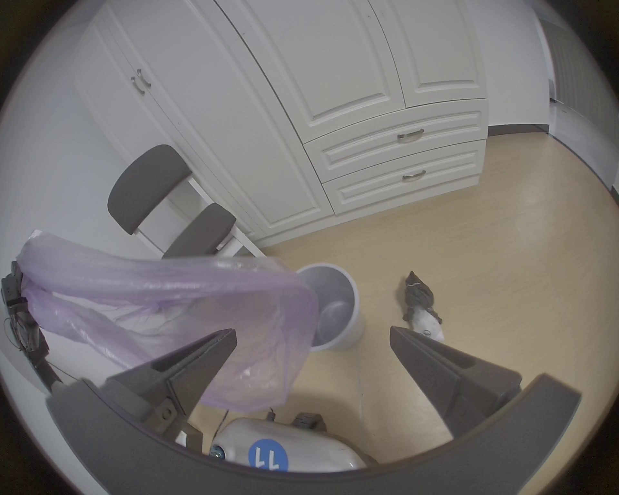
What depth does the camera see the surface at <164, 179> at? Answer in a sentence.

I'd say 51.4 centimetres.

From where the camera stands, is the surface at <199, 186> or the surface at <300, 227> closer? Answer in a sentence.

The surface at <199, 186> sits closer.

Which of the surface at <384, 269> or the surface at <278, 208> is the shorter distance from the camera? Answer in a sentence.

The surface at <384, 269> is closer to the camera.

